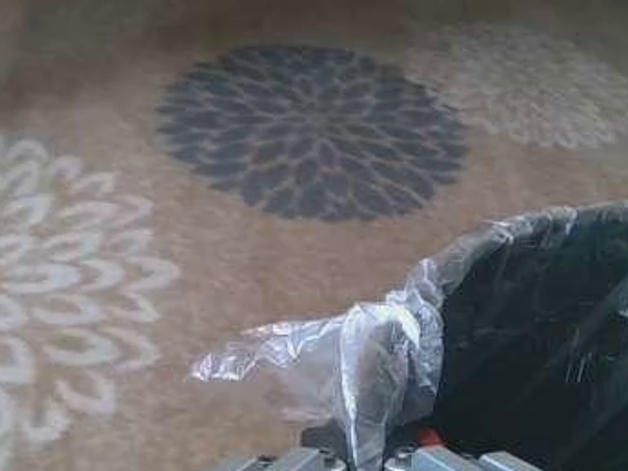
Operator: The point at (99, 270) is how far from the camera?
A: 0.664 metres
B: 0.951 metres
Robot: A
Operator: The point at (583, 190) is how far from the camera?
A: 0.852 metres
B: 0.467 metres
Robot: A
Operator: The point at (35, 91) is how far from the camera?
A: 0.199 metres
B: 0.324 metres
C: 0.528 metres
D: 0.860 metres
Robot: D
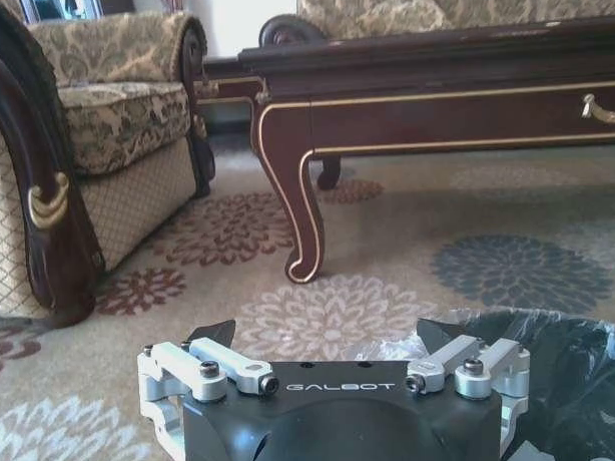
Operator: The point at (6, 405) is how far from the camera?
A: 0.654 metres
B: 1.339 metres
C: 0.319 metres
Robot: A
Operator: The point at (143, 77) is how far from the camera?
A: 4.827 metres
B: 2.498 metres
C: 9.326 metres
D: 1.293 metres
Robot: D
Operator: The point at (568, 122) is how far from the camera?
A: 0.400 metres
B: 0.733 metres
Robot: B
